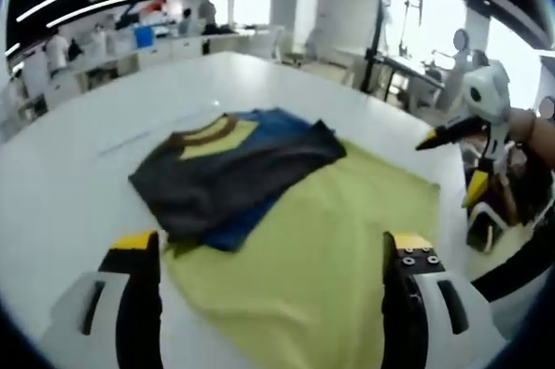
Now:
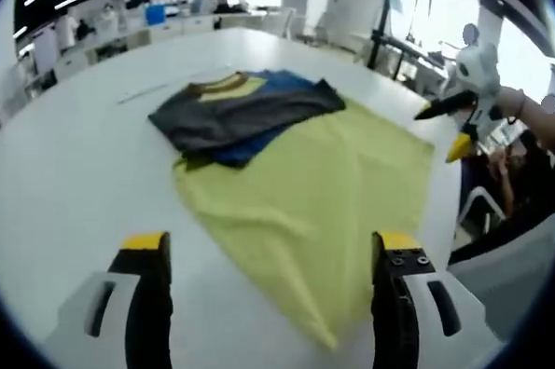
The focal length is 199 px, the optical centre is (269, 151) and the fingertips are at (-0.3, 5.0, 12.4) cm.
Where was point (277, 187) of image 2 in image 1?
[276, 273]
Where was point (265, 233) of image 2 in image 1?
[266, 326]
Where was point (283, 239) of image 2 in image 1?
[285, 331]
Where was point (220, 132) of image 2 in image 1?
[208, 205]
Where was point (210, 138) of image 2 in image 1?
[197, 214]
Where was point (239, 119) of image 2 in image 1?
[228, 184]
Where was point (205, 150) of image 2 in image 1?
[193, 233]
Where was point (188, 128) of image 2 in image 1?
[172, 200]
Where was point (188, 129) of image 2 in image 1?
[172, 203]
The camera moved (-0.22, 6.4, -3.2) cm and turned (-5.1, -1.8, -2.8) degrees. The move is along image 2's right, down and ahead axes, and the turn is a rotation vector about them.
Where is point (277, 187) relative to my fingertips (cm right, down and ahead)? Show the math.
In image 1: (276, 273)
Lens distortion: too large to triangulate
Depth by eye ≈ 20.7 cm
Right of the camera = (x - centre x) * depth / focal length = (277 - 269) * 20.7 / 199 = 0.8 cm
Down from the camera = (y - centre y) * depth / focal length = (187 - 151) * 20.7 / 199 = 3.7 cm
Offset = (right, down, depth) - fingertips = (0.8, 3.7, 20.7) - (-0.3, 5.0, 12.4) = (1.1, -1.3, 8.3) cm
Between the fingers? no
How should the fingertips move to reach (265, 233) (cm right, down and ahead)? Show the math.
In image 1: (266, 326)
Lens distortion: too large to triangulate
Depth by eye ≈ 16.7 cm
Right of the camera ≈ -0.4 cm
Down from the camera ≈ 7.3 cm
Offset = (right, down, depth) - fingertips = (-0.4, 7.3, 16.7) - (-0.3, 5.0, 12.4) = (-0.1, 2.3, 4.3) cm
Between the fingers? no
